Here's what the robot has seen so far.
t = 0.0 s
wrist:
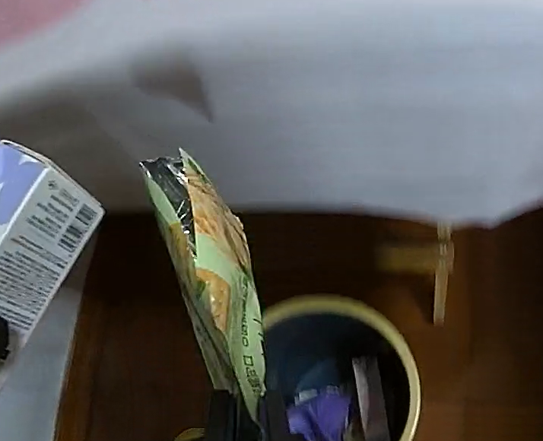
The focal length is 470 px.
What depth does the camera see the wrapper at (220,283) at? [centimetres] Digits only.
11.6
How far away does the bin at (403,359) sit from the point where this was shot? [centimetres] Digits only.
48.7
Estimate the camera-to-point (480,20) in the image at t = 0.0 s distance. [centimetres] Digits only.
14.5
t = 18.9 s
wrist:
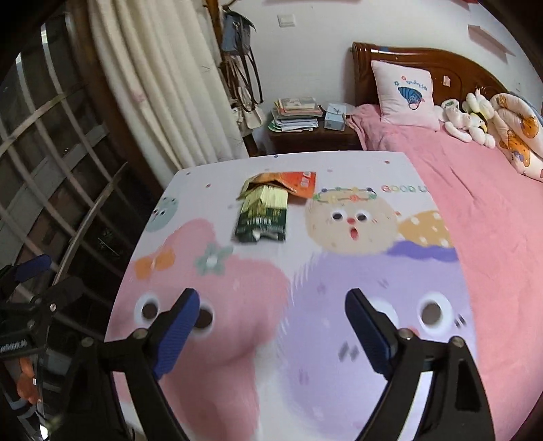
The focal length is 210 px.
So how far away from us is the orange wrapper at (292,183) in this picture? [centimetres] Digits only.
37.8
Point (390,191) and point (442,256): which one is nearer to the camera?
point (442,256)
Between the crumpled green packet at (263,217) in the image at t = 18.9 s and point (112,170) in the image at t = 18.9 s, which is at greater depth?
point (112,170) in the image at t = 18.9 s
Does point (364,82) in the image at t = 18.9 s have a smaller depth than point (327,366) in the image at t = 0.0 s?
No.
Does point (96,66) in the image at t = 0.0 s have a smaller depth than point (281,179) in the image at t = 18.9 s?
Yes.
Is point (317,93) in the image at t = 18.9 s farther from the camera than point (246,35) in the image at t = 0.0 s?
Yes.
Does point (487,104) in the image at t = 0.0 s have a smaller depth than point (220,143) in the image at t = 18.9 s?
Yes.
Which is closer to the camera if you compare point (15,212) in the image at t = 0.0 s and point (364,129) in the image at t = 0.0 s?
point (15,212) in the image at t = 0.0 s
